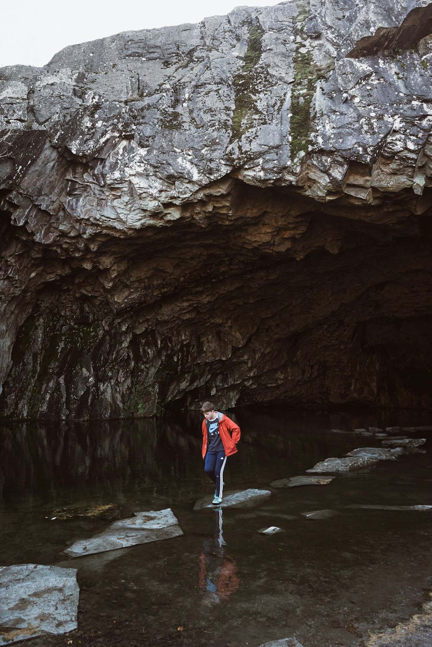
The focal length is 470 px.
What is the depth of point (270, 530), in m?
5.488
